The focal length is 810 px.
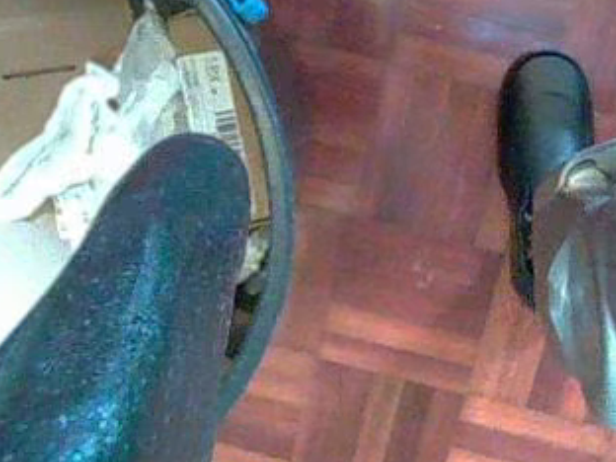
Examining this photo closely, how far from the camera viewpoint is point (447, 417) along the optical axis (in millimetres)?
700

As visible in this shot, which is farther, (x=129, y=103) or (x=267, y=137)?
(x=129, y=103)

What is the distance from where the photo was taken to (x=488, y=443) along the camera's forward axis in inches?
27.54

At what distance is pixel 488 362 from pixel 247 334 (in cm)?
34.3

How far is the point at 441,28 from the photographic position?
612mm

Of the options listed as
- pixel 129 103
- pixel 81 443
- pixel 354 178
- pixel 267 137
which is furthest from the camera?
pixel 354 178

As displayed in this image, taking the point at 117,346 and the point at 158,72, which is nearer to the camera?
the point at 117,346

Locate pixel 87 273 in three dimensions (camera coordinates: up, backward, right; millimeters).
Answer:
(-3, -71, -19)

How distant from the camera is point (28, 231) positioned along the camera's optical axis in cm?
48.3

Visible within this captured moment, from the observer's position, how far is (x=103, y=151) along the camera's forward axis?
46.3 cm

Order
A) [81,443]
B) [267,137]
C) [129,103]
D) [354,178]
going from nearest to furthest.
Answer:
[81,443] < [267,137] < [129,103] < [354,178]

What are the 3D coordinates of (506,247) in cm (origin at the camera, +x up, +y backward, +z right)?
(-1.4, -65.0, 16.2)

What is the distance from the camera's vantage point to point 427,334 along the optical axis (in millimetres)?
682

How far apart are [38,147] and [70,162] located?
0.021 m

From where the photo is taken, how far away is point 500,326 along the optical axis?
0.668m

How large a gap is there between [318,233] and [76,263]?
602 millimetres

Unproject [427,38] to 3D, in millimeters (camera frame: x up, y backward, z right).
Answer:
(152, -616, 94)

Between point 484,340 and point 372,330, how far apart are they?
0.311 feet

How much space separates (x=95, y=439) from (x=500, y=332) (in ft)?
2.095

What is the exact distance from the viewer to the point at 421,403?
0.700m

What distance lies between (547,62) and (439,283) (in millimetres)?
202

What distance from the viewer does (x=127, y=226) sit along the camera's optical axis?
7.6cm

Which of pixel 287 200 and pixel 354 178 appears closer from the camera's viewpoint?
pixel 287 200
